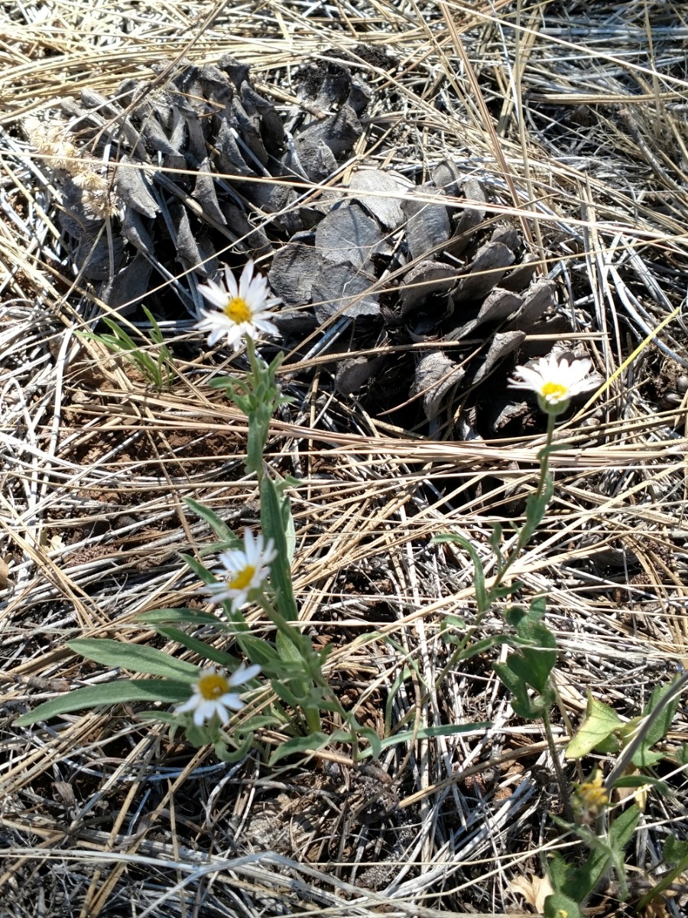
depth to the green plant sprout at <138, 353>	41 cm.
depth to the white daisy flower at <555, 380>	31 cm.
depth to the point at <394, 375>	43 cm.
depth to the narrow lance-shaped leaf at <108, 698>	31 cm.
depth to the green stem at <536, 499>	29 cm.
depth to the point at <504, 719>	35 cm.
